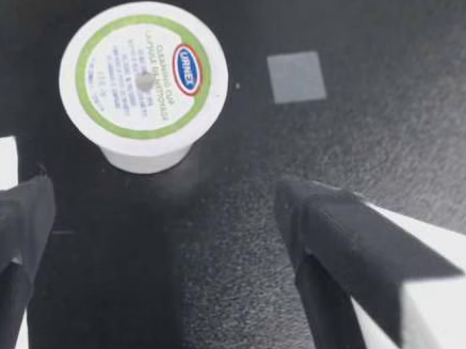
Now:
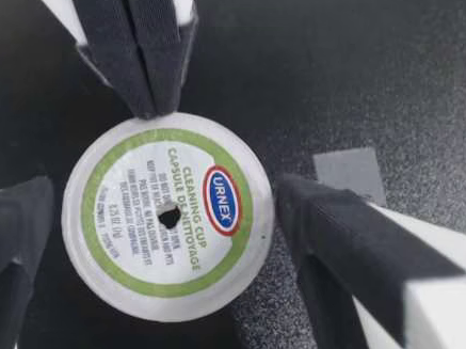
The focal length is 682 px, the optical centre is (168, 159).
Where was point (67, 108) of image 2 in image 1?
[63, 15]
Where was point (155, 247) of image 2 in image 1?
[133, 104]
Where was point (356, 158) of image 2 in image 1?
[302, 60]
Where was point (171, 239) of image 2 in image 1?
[146, 99]
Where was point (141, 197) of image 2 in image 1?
[122, 67]
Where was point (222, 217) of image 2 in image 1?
[187, 82]
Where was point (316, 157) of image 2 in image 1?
[269, 59]
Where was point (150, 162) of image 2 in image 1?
[130, 41]
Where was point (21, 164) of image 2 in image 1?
[24, 59]
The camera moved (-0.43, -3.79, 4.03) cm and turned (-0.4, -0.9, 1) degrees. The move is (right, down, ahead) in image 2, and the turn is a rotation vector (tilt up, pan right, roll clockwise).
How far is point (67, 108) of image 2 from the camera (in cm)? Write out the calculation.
Match in image 1: (63, 15)
Lens distortion: small
Without the rotation = (63, 15) rotated by (0.4, 0.9, -1) degrees = (71, 12)
Shift in y = 12 - 108 = -96 px
Pixels from centre = 12 - 159 = -147 px
Depth = (focal length * move down - pixels from centre * move ahead) / shift = (682 * (-3.79) - (-147) * 4.03) / (-96) = (-2584.78 - (-592.41)) / (-96) = -1992.37 / (-96) = 20.8 cm
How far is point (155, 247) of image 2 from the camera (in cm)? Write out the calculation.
Match in image 1: (133, 104)
Lens distortion: small
Without the rotation = (133, 104) rotated by (0.4, 0.9, -1) degrees = (143, 100)
Shift in y = 100 - 247 = -147 px
Pixels from centre = 100 - 159 = -59 px
Depth = (focal length * move down - pixels from centre * move ahead) / shift = (682 * (-3.79) - (-59) * 4.03) / (-147) = (-2584.78 - (-237.77)) / (-147) = -2347.01 / (-147) = 16.0 cm
